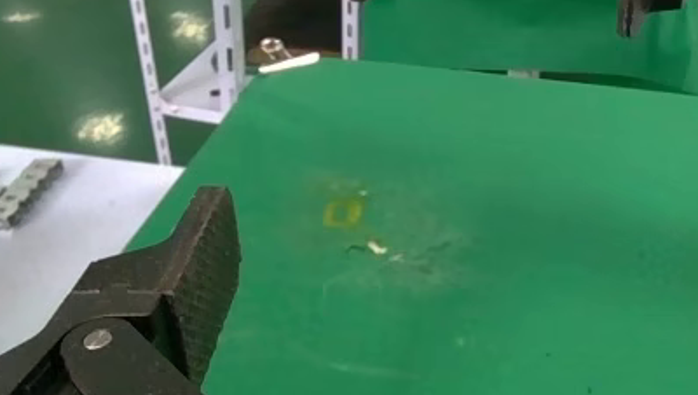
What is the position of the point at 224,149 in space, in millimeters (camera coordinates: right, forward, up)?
(-112, 707, 45)

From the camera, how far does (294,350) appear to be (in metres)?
0.523

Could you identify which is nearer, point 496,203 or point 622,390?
point 622,390

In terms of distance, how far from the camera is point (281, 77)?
805mm

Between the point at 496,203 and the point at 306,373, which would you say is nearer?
the point at 306,373

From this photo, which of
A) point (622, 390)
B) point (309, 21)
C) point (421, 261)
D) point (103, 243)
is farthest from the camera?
point (309, 21)

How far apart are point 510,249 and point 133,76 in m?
1.906

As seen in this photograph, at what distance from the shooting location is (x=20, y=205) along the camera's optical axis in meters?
0.785

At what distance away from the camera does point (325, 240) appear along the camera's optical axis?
0.609m

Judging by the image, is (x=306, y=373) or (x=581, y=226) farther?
(x=581, y=226)

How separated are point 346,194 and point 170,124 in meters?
1.428

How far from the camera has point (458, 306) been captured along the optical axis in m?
0.551

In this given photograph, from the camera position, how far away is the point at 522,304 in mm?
549

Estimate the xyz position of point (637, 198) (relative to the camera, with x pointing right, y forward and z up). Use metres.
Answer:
(0.252, 0.641, -0.001)

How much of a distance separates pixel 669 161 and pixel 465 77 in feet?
0.773

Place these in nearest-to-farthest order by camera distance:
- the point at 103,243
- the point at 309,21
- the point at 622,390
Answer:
the point at 622,390 → the point at 103,243 → the point at 309,21

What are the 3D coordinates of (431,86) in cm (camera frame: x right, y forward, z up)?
(8.9, 79.6, 11.8)

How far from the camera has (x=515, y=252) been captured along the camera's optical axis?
59.3 cm

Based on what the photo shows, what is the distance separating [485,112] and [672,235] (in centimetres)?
22.8

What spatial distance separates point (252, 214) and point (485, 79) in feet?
1.054

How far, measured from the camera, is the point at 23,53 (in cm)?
241.7

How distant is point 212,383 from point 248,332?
45mm

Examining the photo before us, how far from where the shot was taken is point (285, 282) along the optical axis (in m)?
0.573
